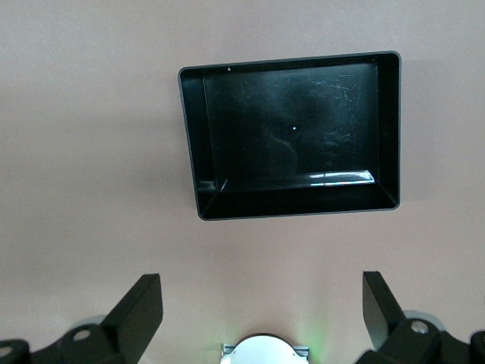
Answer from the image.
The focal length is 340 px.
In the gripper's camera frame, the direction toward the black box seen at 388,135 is up.
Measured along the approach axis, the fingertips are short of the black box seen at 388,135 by 398mm.
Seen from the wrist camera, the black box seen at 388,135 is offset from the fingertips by 184mm right.
